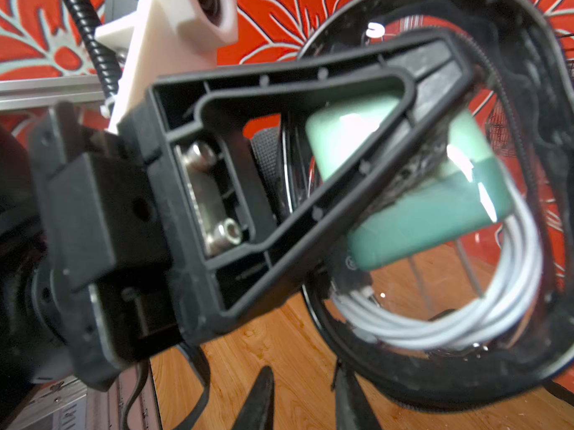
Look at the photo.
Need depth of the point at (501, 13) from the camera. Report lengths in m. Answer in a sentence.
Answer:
The camera sees the point at (501, 13) at a depth of 0.068 m.
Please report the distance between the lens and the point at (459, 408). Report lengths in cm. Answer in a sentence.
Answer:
Measured from the camera, the point at (459, 408) is 7.0 cm away.
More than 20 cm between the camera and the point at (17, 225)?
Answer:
no
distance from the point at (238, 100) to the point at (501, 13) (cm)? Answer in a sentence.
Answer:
The segment joining the point at (238, 100) and the point at (501, 13) has a length of 7.1 cm.
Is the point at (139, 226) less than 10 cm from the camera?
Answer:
yes
